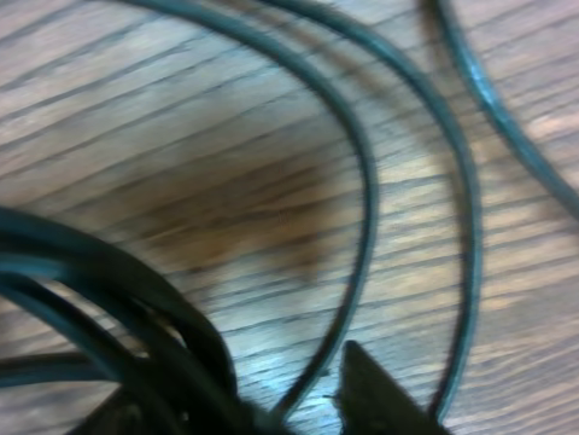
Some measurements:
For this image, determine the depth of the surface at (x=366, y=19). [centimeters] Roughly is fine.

About 11 centimeters

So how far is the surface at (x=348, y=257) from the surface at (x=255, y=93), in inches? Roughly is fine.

About 2 inches

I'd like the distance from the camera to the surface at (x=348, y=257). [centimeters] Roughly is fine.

About 12 centimeters

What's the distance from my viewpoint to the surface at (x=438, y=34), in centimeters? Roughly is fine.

About 11 centimeters

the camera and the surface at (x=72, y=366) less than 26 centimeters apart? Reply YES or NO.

YES

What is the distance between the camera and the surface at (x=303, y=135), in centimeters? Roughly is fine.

About 11 centimeters

